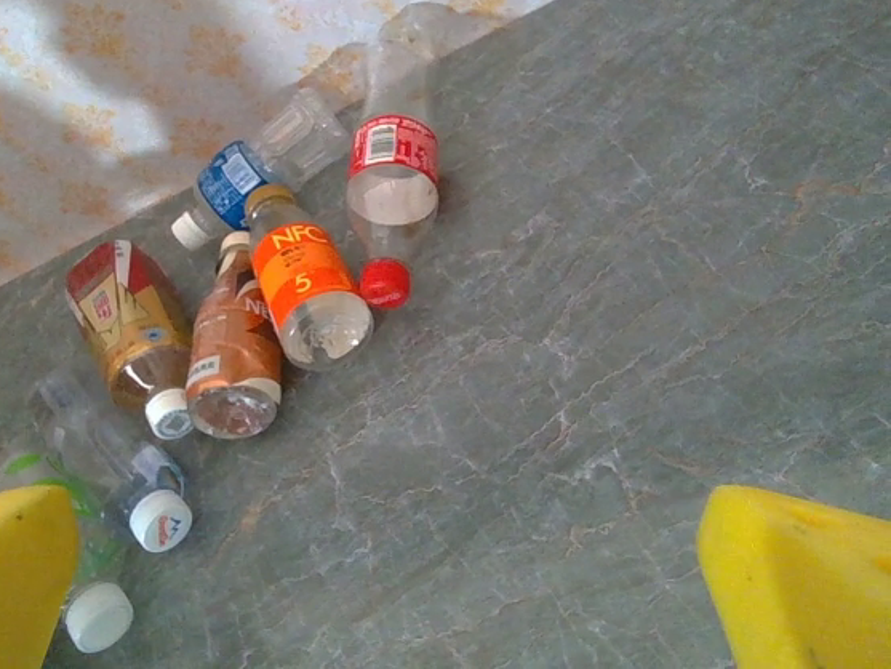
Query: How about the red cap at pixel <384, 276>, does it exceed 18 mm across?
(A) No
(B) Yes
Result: (B) Yes
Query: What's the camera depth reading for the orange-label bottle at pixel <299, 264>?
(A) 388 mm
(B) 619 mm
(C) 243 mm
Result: (A) 388 mm
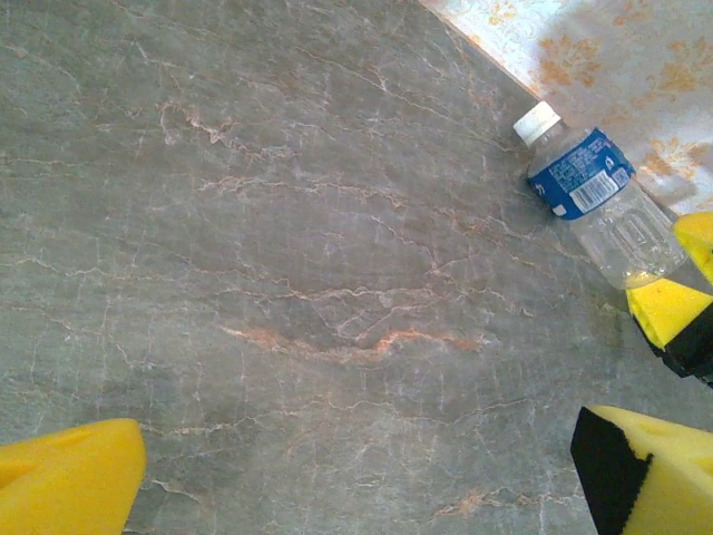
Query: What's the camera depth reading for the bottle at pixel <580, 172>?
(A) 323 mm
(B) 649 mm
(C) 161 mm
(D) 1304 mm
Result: (A) 323 mm
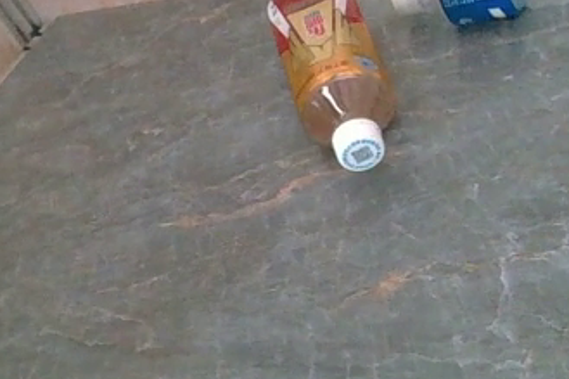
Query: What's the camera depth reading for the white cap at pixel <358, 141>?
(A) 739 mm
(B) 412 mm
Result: (B) 412 mm
